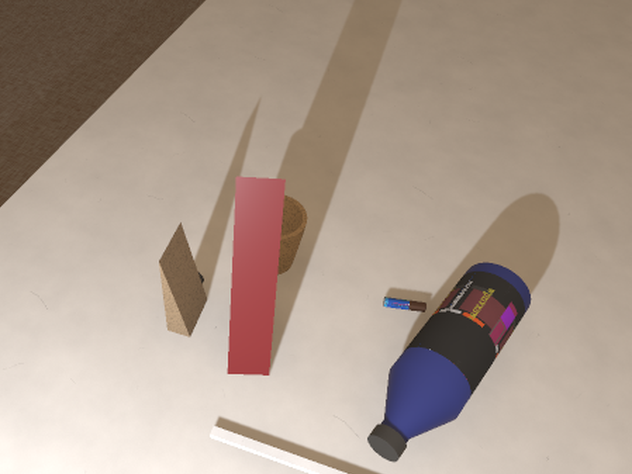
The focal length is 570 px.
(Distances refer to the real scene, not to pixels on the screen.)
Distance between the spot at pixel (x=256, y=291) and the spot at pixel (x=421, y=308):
0.197 m
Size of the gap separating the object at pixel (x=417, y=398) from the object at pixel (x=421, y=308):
0.018 m
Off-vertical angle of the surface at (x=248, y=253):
25°
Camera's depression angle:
49°
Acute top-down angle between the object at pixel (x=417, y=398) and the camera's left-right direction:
53°
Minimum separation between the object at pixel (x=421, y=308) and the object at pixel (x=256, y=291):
0.121 m
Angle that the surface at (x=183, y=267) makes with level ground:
78°
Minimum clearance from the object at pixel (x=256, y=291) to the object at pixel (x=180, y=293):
0.025 m
